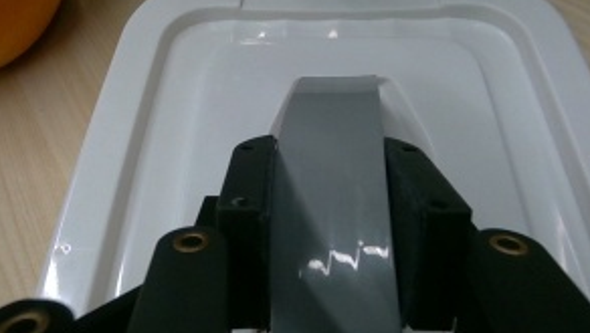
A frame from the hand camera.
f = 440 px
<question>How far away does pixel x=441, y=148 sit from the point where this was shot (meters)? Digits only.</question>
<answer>0.128</answer>
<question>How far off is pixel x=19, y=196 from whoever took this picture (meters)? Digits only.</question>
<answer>0.177</answer>
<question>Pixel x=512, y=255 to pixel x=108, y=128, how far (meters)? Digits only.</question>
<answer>0.121</answer>
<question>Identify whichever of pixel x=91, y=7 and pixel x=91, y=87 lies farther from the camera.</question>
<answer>pixel x=91, y=7</answer>
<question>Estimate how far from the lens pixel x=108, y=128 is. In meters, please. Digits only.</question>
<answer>0.140</answer>
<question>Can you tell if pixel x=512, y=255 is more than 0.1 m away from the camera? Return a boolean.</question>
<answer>False</answer>
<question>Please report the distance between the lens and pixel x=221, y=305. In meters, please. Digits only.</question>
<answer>0.056</answer>
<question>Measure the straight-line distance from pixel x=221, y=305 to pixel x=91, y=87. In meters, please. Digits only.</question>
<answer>0.178</answer>
